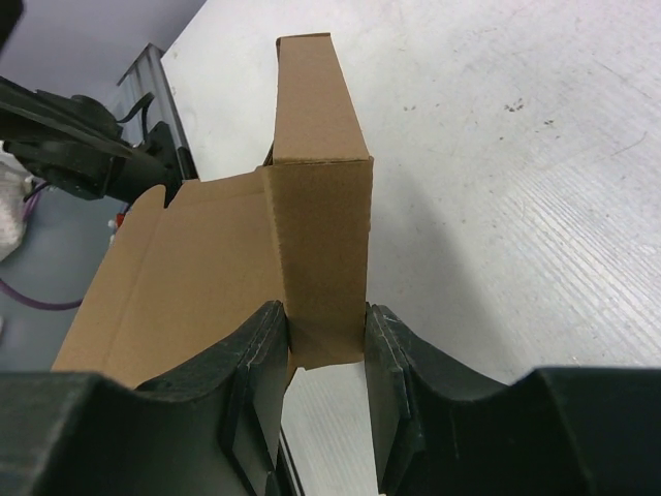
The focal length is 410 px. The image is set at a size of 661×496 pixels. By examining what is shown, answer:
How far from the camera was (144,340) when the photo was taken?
0.561ft

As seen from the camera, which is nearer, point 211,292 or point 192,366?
point 192,366

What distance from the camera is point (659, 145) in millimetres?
214

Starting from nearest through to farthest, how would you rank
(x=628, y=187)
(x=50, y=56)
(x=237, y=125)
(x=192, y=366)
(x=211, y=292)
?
(x=192, y=366) < (x=211, y=292) < (x=628, y=187) < (x=237, y=125) < (x=50, y=56)

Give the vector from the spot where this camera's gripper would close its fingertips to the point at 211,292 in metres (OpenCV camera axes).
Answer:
(-0.050, 0.002, 0.033)

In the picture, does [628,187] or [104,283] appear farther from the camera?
[628,187]

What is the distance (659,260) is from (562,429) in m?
0.223

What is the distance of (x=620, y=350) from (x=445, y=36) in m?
0.250

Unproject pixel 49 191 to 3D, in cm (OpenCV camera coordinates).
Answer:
(-50.6, -10.0, 72.9)

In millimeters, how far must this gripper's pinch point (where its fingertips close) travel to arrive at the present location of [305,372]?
173

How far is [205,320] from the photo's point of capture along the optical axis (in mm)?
173

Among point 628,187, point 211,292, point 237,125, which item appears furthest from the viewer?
point 237,125

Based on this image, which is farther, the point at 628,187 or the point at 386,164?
the point at 386,164

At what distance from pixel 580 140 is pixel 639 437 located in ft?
0.839

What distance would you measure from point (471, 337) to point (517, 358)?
1.09 inches

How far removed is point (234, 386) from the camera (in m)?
0.074

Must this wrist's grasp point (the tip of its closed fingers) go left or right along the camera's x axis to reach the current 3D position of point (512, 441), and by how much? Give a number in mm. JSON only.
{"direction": "right", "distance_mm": 21}

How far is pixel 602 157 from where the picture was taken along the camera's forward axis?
0.228 metres

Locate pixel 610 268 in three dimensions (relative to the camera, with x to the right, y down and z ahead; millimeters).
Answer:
(149, 11, 212)

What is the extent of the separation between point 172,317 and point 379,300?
15.0 centimetres

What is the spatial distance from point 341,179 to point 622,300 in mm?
186

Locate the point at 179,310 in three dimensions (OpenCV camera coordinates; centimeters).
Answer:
(-6.6, 2.8, 17.9)

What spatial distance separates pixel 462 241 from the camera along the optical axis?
262mm

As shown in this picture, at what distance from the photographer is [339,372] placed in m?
0.288

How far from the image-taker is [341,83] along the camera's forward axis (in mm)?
138

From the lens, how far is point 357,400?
0.274m

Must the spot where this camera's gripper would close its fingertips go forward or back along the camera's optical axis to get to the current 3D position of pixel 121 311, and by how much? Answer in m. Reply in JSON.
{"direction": "forward", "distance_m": 0.034}
